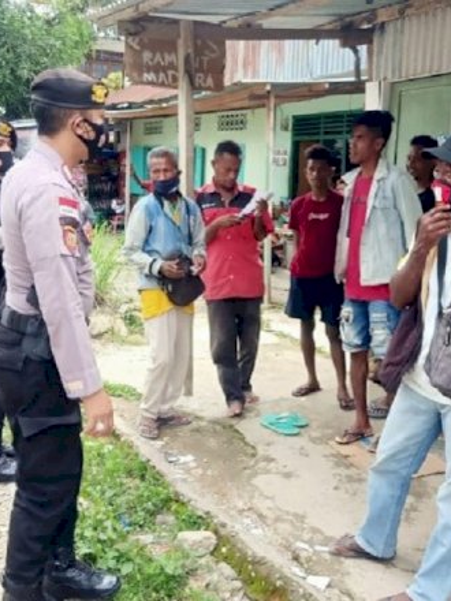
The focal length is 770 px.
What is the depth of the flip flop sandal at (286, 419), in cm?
505.5
